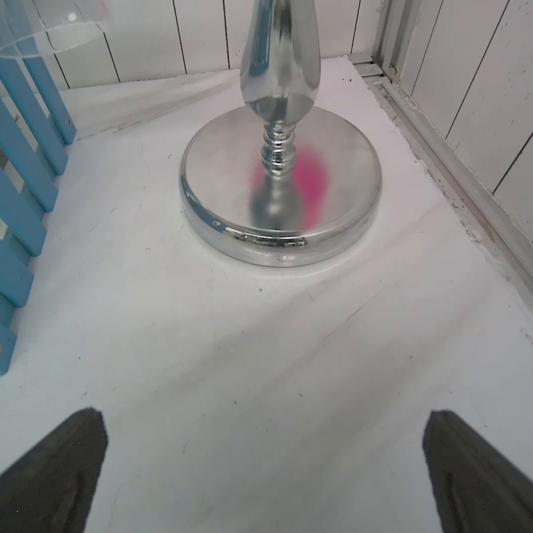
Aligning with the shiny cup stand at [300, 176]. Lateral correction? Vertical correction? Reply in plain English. For a straight-on approach to the shiny cup stand, shift the end effector 19 millimeters right and 19 millimeters up.
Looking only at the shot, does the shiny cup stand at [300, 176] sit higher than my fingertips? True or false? True.
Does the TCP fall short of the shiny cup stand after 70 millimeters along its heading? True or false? True
